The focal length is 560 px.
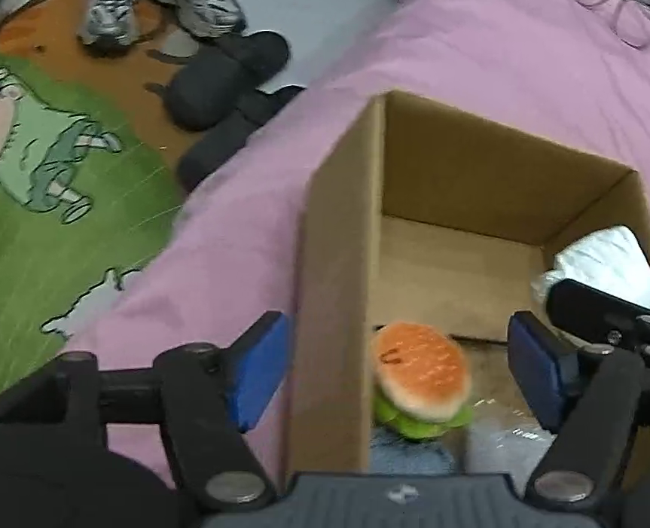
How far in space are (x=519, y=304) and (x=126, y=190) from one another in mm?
660

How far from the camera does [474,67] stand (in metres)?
0.426

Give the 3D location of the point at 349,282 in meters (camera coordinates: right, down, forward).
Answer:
(0.009, 0.007, 0.216)

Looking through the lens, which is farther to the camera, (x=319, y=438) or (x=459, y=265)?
(x=459, y=265)

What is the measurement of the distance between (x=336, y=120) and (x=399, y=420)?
0.662 feet

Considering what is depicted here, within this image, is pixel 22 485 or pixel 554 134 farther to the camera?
pixel 554 134

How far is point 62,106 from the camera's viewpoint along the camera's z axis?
845mm

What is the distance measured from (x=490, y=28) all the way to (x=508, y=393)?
33.0 centimetres

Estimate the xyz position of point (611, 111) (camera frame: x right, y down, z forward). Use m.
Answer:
(0.262, -0.136, 0.455)

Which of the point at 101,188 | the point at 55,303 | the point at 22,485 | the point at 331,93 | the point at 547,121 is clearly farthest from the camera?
the point at 101,188

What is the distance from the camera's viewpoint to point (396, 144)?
10.82 inches

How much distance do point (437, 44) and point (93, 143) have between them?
617mm

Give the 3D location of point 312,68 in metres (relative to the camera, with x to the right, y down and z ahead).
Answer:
(-0.030, -0.389, 1.084)

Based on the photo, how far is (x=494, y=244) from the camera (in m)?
0.340

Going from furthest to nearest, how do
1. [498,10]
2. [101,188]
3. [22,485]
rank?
[101,188] > [498,10] > [22,485]

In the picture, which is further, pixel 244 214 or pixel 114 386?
pixel 244 214

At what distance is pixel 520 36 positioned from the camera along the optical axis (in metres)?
0.463

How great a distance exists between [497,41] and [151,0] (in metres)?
0.828

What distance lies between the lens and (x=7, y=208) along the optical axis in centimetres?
74.0

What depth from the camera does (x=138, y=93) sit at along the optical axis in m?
0.899

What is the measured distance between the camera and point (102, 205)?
2.600 ft

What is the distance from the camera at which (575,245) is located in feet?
0.701

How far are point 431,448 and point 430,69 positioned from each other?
28.1 cm
